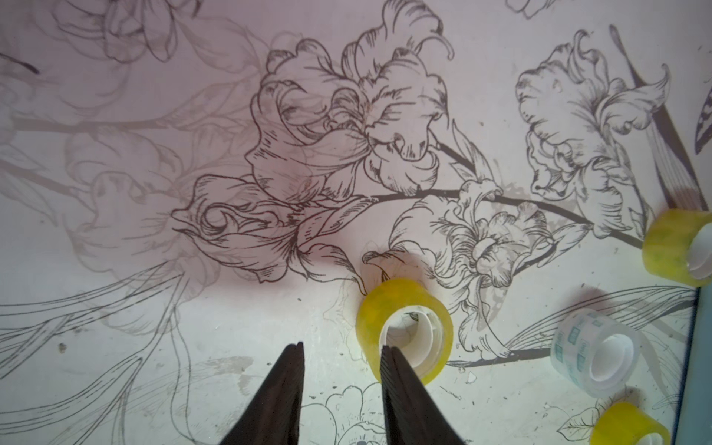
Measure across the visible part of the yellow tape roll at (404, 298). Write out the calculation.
True span ~ 4.8 cm
Opposite edges: (355, 328), (453, 333)
Span in the image = sqrt((453 - 355)**2 + (333 - 328)**2) = 98 px
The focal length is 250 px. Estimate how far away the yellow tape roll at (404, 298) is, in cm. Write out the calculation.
Distance from the camera = focal length * true span / span in the image = 250 * 4.8 / 98 = 12.2 cm
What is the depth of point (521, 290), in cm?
15.2
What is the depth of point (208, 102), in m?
0.101
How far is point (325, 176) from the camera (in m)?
0.116
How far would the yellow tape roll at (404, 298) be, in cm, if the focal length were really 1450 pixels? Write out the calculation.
Distance from the camera = focal length * true span / span in the image = 1450 * 4.8 / 98 = 71.0 cm
